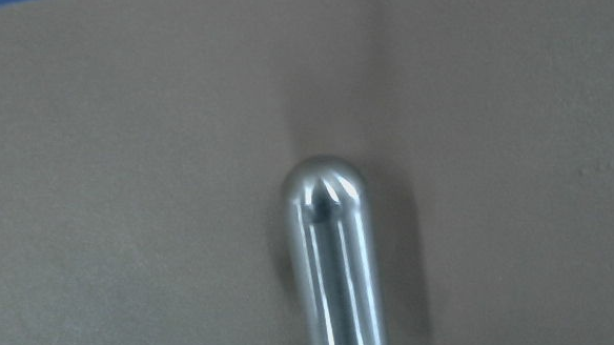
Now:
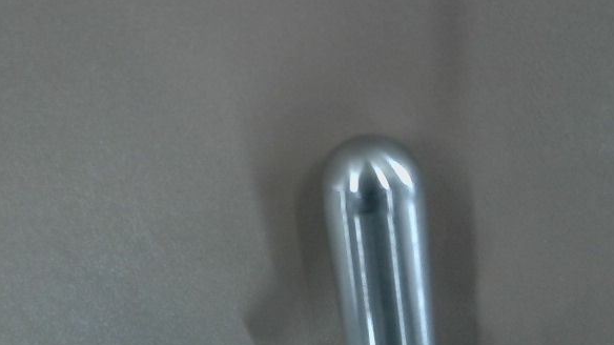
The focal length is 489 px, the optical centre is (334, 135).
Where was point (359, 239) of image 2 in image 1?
[314, 245]
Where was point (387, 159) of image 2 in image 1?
[336, 176]
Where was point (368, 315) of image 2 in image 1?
[325, 310]
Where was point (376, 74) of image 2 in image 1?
[329, 103]
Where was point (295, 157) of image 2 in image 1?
[262, 176]
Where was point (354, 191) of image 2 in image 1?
[308, 204]
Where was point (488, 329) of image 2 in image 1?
[438, 325]
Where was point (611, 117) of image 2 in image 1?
[529, 136]
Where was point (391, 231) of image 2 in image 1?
[345, 238]
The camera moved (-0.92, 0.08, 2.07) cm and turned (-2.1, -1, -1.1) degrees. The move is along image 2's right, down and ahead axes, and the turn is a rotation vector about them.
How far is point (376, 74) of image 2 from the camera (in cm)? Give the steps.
Same point in image 1: (329, 103)
Lens distortion: small
With the camera's turn undone = (329, 103) rotated by (2.1, 1, 1.1) degrees = (338, 85)
Shift in x = 338 − 376 = -38 px
Pixels from centre = 338 − 334 = 4 px
Depth = (focal length × move right − pixels from centre × move ahead) / shift = (489 × (-0.92) − 4 × 2.07) / (-38) = (-449.88 − 8.28) / (-38) = -458.16 / (-38) = 12.1 cm
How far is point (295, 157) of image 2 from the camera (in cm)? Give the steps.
Same point in image 1: (262, 176)
Lens distortion: small
With the camera's turn undone = (262, 176) rotated by (2.1, 1, 1.1) degrees = (270, 157)
Shift in x = 270 − 295 = -25 px
Pixels from centre = 270 − 334 = -64 px
Depth = (focal length × move right − pixels from centre × move ahead) / shift = (489 × (-0.92) − (-64) × 2.07) / (-25) = (-449.88 − (-132.48)) / (-25) = -317.4 / (-25) = 12.7 cm
